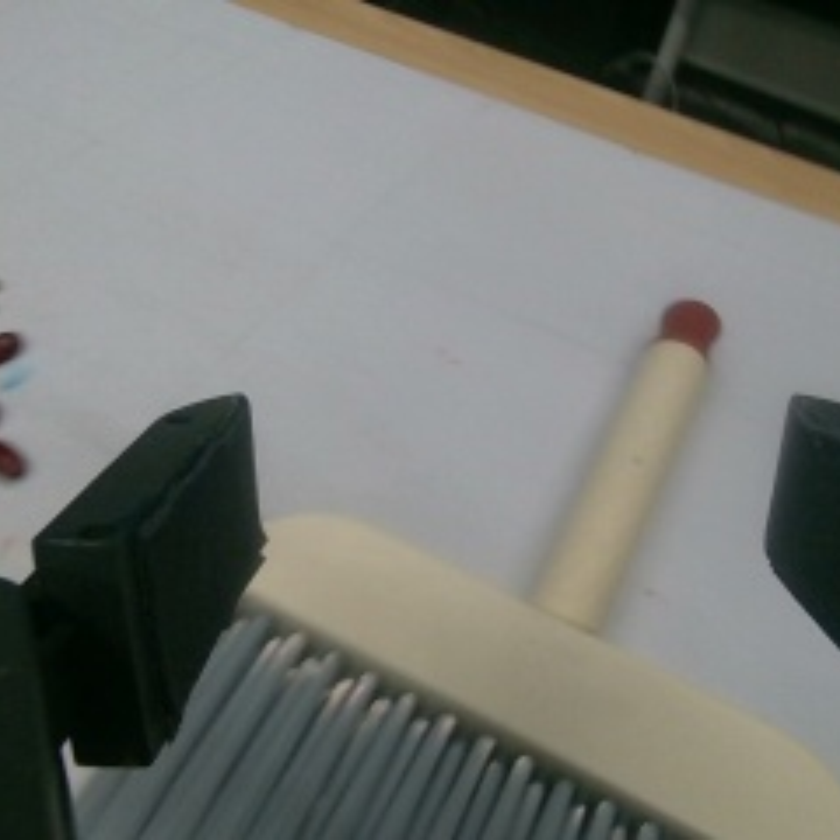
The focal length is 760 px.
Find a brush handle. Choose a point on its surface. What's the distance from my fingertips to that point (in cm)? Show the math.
Where the fingertips would meet: at (513, 463), depth ~ 11.2 cm
Brush handle: at (596, 540), depth ~ 22.1 cm
Forward = object depth - fingertip depth = 22.1 - 11.2 = 10.9 cm
Right of the fingertips ~ 3.3 cm
Down from the fingertips ~ 2.9 cm
Total distance = sqrt(forward**2 + right**2 + down**2) = sqrt(10.9**2 + 3.3**2 + 2.9**2) = 11.8 cm
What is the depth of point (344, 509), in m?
0.221
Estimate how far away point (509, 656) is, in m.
0.173
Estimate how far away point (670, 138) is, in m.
0.429
